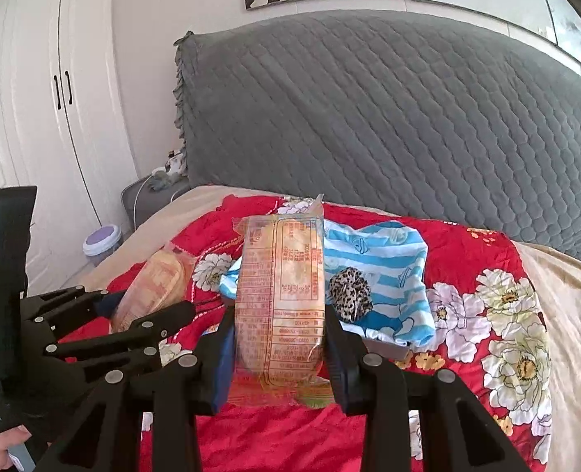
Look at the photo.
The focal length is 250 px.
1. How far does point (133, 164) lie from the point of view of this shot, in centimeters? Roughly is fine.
It's 140 centimetres away.
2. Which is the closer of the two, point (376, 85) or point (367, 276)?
point (367, 276)
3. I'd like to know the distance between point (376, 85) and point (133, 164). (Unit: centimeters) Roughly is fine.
Somewhere around 153 centimetres.
